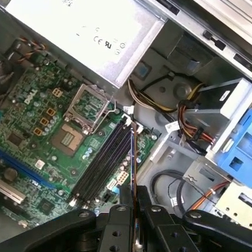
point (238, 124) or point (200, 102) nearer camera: point (238, 124)
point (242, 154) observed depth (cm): 22
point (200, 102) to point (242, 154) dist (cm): 10
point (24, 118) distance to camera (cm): 35
